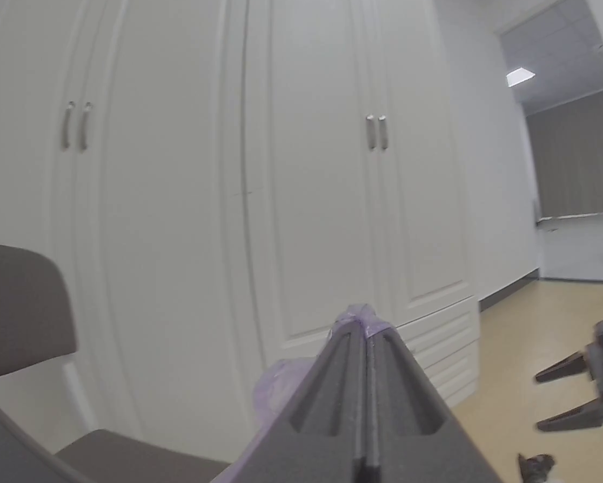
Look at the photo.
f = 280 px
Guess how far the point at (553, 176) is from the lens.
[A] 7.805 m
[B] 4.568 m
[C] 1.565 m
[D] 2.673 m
B

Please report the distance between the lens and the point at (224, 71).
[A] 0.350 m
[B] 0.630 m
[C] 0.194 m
B

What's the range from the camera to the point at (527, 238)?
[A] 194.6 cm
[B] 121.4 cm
A

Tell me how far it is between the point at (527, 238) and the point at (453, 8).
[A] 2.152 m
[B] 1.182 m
A

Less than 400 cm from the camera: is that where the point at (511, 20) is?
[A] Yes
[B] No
A

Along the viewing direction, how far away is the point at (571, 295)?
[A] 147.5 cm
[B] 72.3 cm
A

